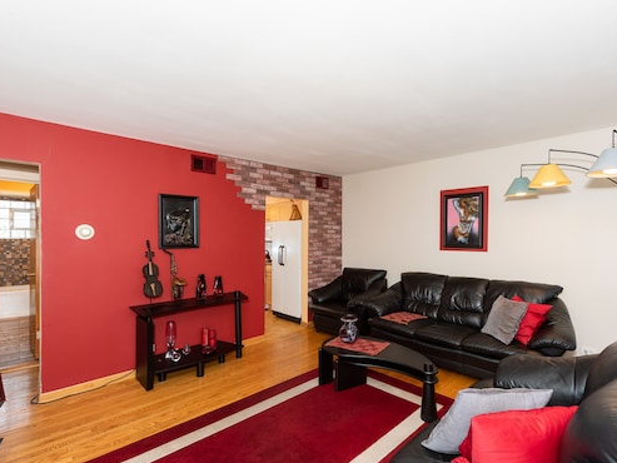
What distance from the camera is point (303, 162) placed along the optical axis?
478 centimetres

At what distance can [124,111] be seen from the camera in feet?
9.75

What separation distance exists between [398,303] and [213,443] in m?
2.78

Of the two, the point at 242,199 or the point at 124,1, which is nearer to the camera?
the point at 124,1

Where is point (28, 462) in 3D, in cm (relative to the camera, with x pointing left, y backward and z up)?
(181, -232, -151)

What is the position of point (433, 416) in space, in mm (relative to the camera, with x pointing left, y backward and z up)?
(-973, -2563, -1429)

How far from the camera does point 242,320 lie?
14.9ft

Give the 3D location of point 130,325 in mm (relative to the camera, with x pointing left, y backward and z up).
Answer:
(1856, -3725, -1003)

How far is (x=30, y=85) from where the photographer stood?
251 centimetres

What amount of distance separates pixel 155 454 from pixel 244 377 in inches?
50.8

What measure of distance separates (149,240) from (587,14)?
3.97m

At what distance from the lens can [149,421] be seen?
2.78 m

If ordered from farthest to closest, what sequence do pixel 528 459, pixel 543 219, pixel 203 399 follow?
1. pixel 543 219
2. pixel 203 399
3. pixel 528 459

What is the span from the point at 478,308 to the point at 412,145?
2003 millimetres

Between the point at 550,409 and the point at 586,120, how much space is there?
2.85 m

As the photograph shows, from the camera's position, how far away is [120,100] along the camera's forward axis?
273 cm

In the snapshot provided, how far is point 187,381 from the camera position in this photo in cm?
351

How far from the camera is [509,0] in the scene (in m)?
1.49

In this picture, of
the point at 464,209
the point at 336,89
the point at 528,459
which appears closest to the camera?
the point at 528,459

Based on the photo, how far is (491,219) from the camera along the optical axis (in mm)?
4067

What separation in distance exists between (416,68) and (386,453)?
2.50 meters

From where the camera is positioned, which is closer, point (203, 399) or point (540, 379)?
point (540, 379)

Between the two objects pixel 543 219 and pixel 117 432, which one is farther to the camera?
pixel 543 219
